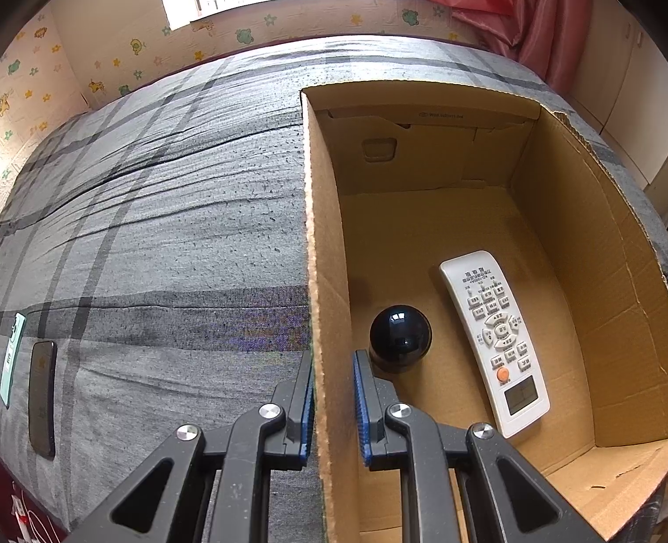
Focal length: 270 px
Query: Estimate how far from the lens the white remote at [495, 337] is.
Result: around 155 millimeters
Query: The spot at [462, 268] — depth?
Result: around 179 millimeters
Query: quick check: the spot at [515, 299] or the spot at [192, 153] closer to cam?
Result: the spot at [515, 299]
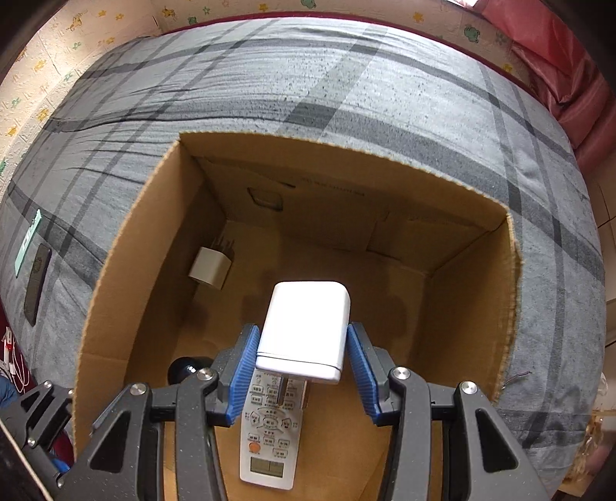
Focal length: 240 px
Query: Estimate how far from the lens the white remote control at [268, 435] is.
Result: around 149 millimeters
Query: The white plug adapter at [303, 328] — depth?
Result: around 111 millimeters
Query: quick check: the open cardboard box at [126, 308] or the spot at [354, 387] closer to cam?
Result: the open cardboard box at [126, 308]
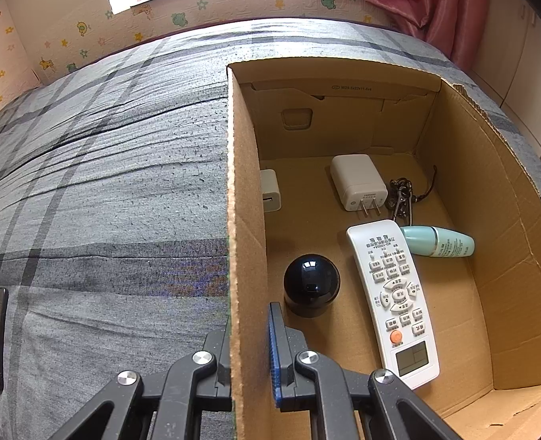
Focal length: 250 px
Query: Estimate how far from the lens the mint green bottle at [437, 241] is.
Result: around 173 millimeters
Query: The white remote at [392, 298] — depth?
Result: around 154 millimeters
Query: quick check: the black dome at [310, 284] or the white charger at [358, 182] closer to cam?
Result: the black dome
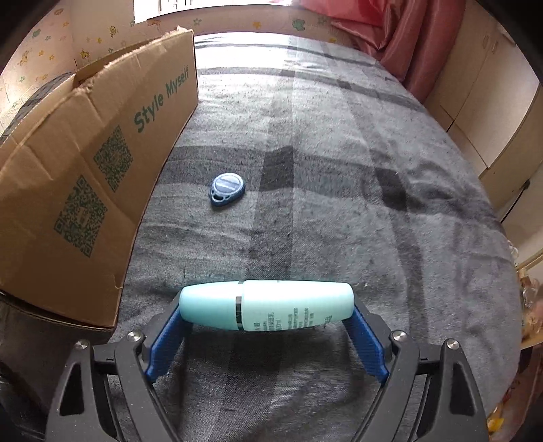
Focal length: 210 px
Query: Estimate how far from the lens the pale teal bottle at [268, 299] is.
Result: around 89 millimeters
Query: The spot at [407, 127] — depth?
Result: around 255 millimeters
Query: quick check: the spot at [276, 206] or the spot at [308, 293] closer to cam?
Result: the spot at [308, 293]
